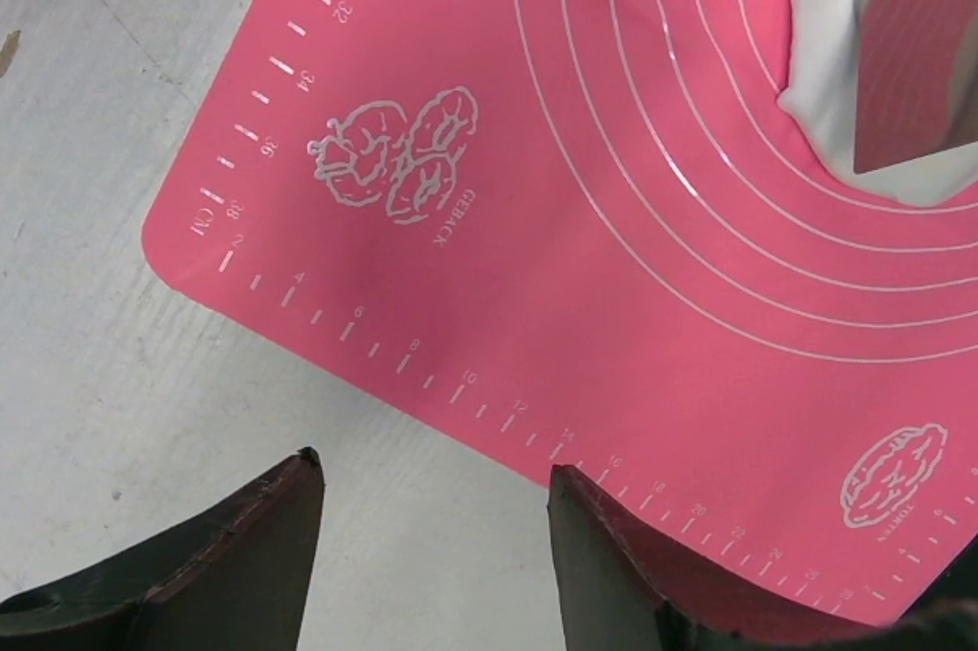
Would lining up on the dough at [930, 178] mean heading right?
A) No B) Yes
B)
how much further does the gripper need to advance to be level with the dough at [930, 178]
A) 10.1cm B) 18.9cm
A)
